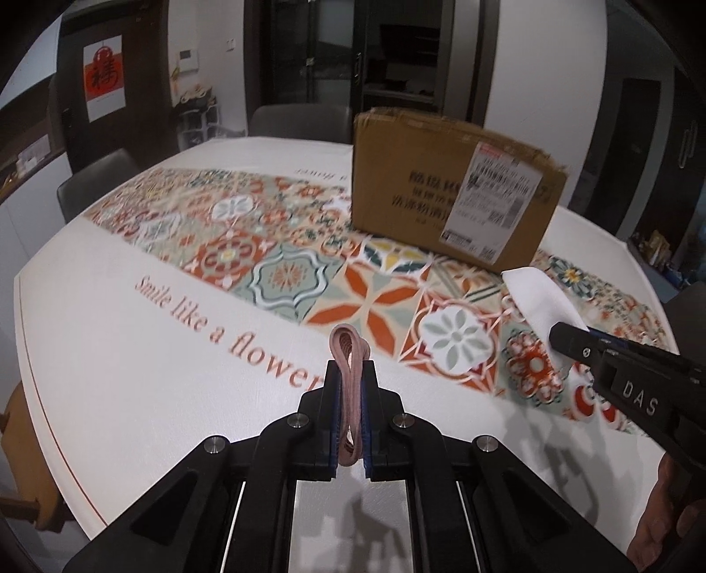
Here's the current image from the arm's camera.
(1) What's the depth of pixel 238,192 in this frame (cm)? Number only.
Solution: 43.8
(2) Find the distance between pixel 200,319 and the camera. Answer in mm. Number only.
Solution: 238
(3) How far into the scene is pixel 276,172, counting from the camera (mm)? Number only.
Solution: 506
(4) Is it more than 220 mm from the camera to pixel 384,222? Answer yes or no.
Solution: yes
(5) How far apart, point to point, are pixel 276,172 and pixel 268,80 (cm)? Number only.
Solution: 160.8
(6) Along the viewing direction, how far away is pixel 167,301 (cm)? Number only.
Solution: 25.2
